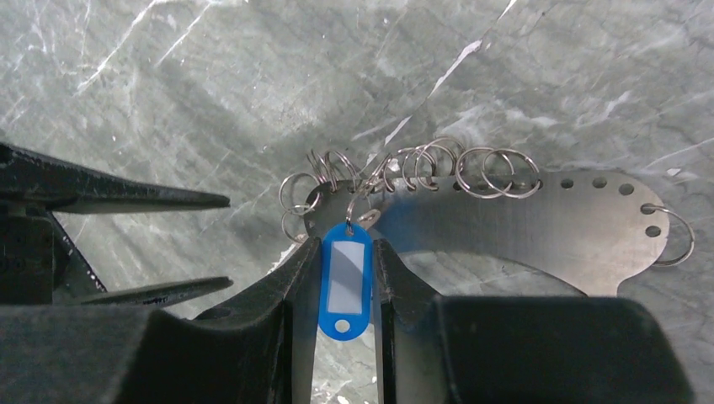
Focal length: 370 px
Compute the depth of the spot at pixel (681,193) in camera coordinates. 12.6 centimeters.
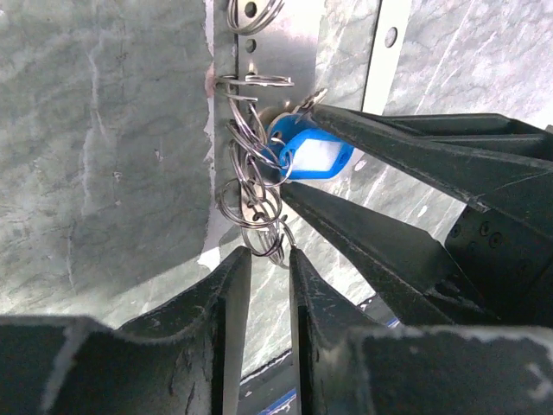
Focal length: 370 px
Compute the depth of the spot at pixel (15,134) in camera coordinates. 9.0 centimeters.
